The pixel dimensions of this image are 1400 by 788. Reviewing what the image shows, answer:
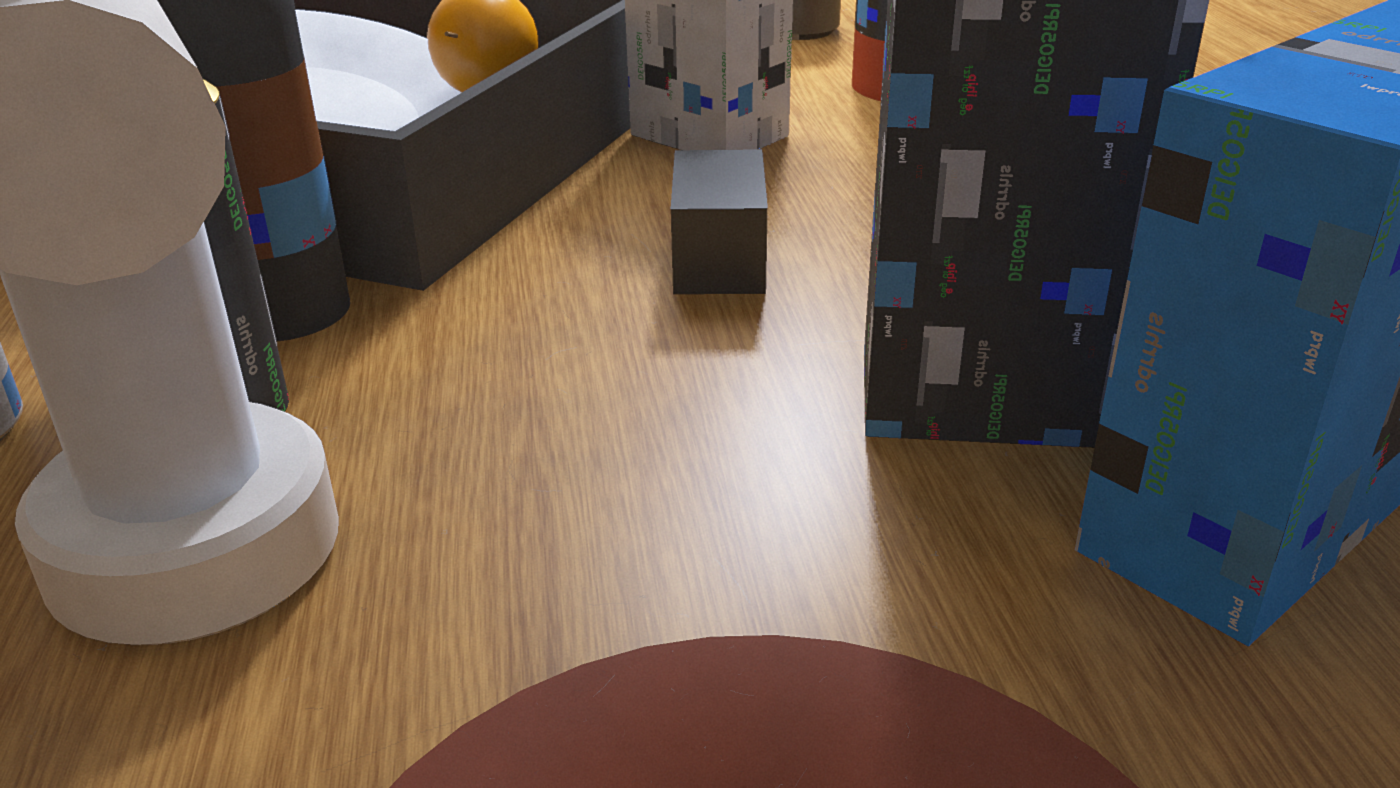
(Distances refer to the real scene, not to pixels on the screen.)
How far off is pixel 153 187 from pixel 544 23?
1.751 ft

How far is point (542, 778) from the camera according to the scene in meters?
0.311

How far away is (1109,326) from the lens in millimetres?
425

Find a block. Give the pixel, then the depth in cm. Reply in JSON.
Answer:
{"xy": [719, 222], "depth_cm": 54.6}

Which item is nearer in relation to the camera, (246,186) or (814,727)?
(814,727)

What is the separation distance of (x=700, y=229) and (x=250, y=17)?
206mm

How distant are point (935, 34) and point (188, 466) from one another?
0.266m

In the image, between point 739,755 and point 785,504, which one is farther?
point 785,504

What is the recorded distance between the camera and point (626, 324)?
1.776 feet

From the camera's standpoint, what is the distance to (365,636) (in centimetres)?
37.2

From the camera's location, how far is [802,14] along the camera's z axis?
910 mm

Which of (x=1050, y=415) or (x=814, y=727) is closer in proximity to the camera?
(x=814, y=727)

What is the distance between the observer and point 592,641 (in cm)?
36.9

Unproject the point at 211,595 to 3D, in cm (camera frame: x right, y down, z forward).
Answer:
(-14.7, 6.1, 36.2)

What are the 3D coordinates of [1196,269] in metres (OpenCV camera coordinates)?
(0.137, -0.034, 0.330)

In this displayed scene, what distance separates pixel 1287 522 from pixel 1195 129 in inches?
4.46

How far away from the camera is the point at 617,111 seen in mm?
739

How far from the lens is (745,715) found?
0.329 metres
